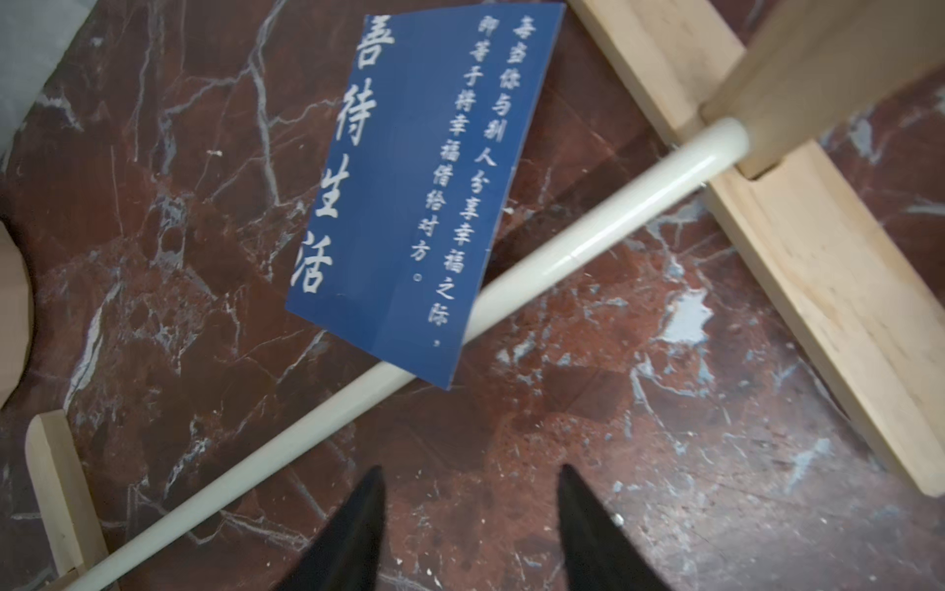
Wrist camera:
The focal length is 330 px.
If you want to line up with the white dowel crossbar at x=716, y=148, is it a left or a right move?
right

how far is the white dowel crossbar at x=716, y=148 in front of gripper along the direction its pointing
approx. 0.046 meters

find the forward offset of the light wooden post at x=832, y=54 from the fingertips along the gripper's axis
approx. 0.013 meters

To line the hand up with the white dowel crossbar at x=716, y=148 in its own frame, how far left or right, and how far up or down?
right: 0.075 meters / up: 0.079 meters

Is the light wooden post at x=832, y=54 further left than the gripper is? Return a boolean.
false

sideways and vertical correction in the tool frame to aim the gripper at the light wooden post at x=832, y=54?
right: 0.069 meters / up: 0.098 meters

